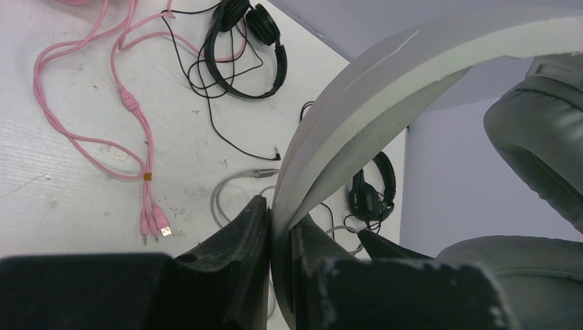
Is the headband near (385, 90) or is the spot at (86, 225) the farther one from the camera? Reply in plain English.
=> Of the headband near (385, 90) and the spot at (86, 225), the one with the larger depth is the spot at (86, 225).
Measure how far the headband near (385, 90) and the spot at (86, 225) are from each other. Reply in plain English.
=> The straight-line distance between the headband near (385, 90) and the spot at (86, 225) is 41.6 cm.
depth check: the spot at (97, 188) beyond the spot at (224, 263)? Answer yes or no.
=> yes
What's the length of the vector from the spot at (341, 192) to the spot at (95, 48)? Reply in plain English.
=> The real-world distance between the spot at (341, 192) and the spot at (95, 48) is approximately 53.4 cm.
Of the spot at (15, 89) and the spot at (95, 48), which sits deeper in the scene? Reply in plain English.
=> Ranking the spot at (15, 89) and the spot at (95, 48) by depth, the farther comes out as the spot at (95, 48).
Along the viewing direction, how far away is the spot at (341, 192)? Reply in plain English.
=> The camera is separated from the spot at (341, 192) by 69.9 cm.
